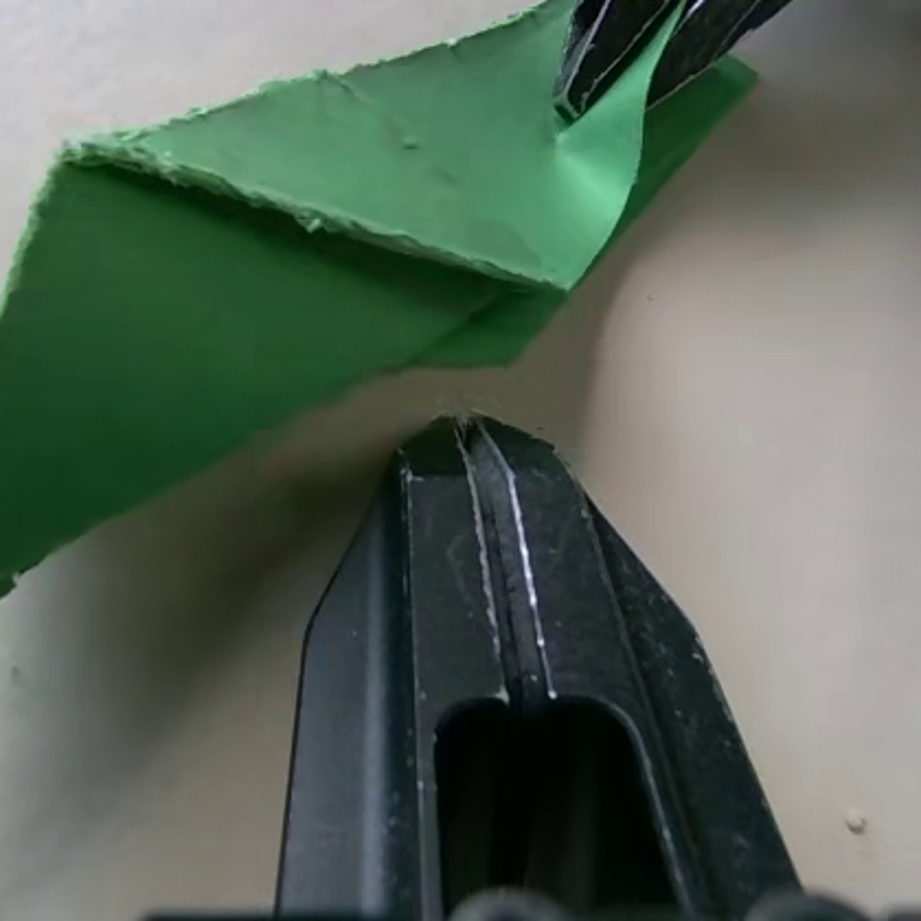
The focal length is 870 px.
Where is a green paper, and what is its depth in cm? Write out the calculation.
Location: (229, 264)
Edge pixels: (175, 121), (311, 406)
Apparent size = sqrt((311 - 175)**2 + (406 - 121)**2) = 316 px
True size ~ 2.8 cm
Distance from the camera = focal length * true size / apparent size = 870 * 2.8 / 316 = 7.7 cm
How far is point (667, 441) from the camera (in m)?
0.104
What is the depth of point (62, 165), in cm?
6.3
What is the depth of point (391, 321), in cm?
8.7
